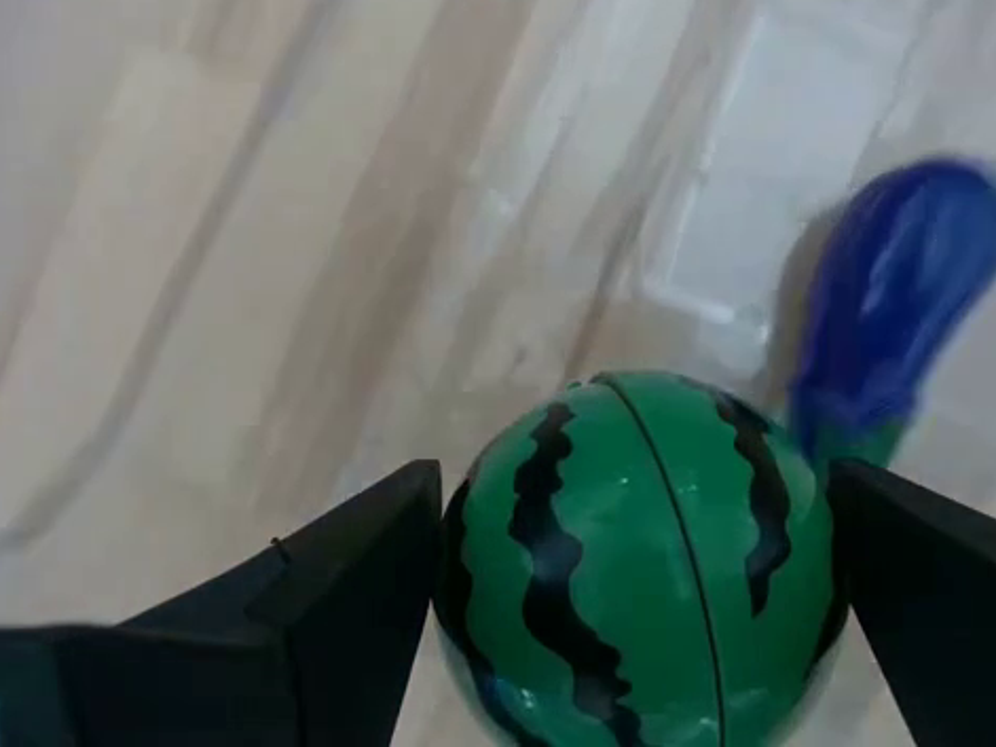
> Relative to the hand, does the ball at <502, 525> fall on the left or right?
Left
